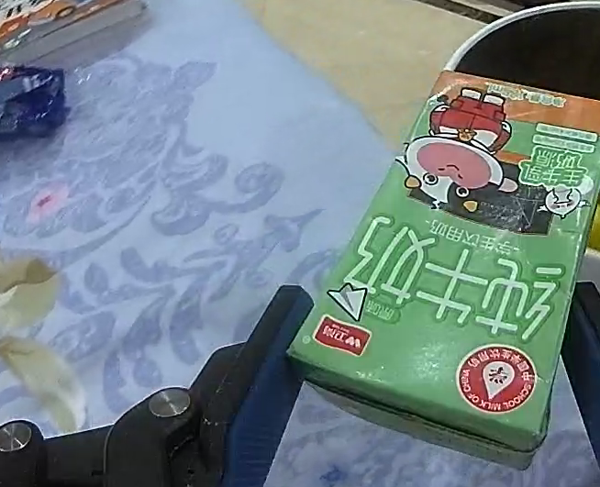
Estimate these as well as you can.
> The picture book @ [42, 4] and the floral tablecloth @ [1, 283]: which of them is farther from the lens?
The picture book
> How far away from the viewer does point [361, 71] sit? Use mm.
1153 millimeters
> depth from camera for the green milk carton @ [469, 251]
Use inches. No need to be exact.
4 inches
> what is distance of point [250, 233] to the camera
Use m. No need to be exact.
0.24 meters
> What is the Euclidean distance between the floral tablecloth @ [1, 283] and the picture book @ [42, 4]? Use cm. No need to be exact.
25 centimeters
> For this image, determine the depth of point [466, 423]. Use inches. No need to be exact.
4 inches
